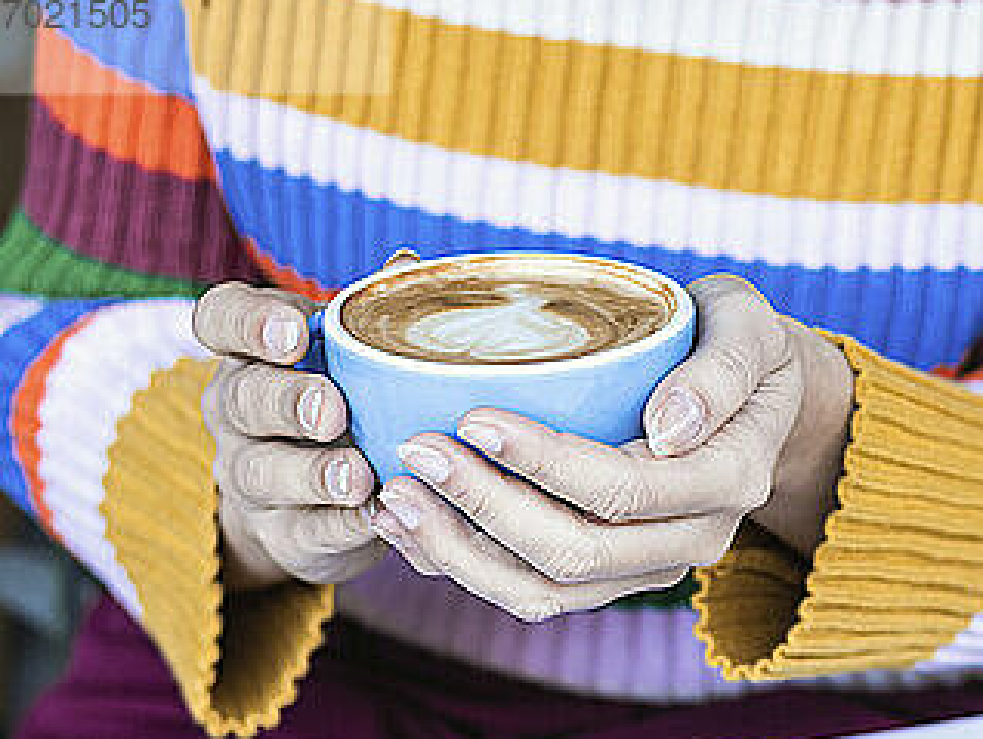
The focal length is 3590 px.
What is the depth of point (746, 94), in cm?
130.5
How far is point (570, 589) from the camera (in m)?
1.040
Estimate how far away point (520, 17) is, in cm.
129.7
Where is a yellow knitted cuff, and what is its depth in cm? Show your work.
Pixel: (190, 567)
Edge pixels: (137, 394), (261, 728)
Size in pixels = sqrt((261 - 137)^2 + (728 - 394)^2) = 356 px
Actual size: about 12.0 cm
Distance = focal length * actual size / size in pixels = 3590 * 12.0 / 356 = 121.0 cm
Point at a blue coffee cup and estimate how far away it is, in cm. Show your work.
Pixel: (508, 388)
Edge pixels: (301, 366), (690, 344)
Size in pixels = sqrt((690 - 301)^2 + (366 - 344)^2) = 390 px
Actual size: about 10.6 cm
Distance = focal length * actual size / size in pixels = 3590 * 10.6 / 390 = 97.6 cm
